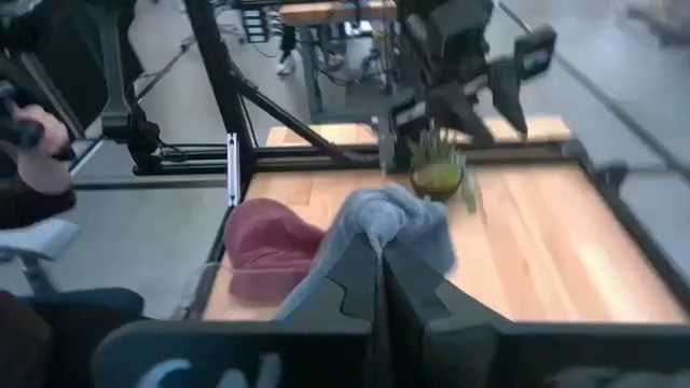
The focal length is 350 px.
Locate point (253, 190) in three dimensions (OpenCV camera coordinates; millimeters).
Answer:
(-198, -11, 767)

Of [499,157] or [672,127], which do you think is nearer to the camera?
[499,157]

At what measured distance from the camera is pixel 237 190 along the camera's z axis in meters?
0.733

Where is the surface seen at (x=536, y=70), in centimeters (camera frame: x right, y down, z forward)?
(21.1, -13.7, 38.3)

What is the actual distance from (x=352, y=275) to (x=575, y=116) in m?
2.982

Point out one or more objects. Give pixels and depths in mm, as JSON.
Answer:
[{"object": "grey cloth", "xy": [377, 231], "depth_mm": 102}]

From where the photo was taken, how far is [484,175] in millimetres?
754

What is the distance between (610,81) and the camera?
2.842 metres

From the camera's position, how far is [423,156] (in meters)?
0.681

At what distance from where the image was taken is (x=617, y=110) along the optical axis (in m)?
2.516

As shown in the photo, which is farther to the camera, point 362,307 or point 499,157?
point 499,157

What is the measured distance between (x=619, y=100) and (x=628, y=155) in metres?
0.740

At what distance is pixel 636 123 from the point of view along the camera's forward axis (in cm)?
238.3

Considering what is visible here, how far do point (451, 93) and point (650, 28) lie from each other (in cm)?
463.5

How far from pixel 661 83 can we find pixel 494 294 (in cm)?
333.9

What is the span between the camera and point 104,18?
696 mm

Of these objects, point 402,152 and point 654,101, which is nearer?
point 402,152

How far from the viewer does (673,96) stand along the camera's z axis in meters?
2.596
